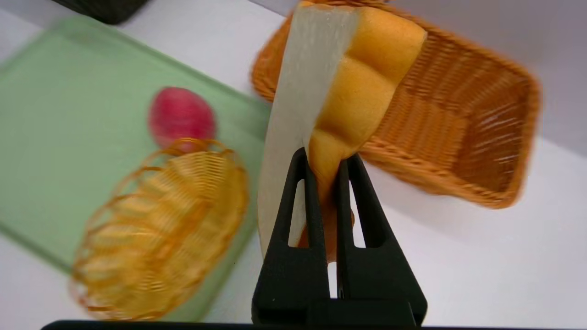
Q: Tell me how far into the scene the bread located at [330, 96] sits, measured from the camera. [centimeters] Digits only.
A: 9.2
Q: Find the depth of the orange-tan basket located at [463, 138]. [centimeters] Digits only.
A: 39.0
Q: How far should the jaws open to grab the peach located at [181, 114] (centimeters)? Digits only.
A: 6.4
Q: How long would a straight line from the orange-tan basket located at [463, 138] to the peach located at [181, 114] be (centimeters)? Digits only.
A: 34.8
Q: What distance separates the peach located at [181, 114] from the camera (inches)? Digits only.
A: 11.7
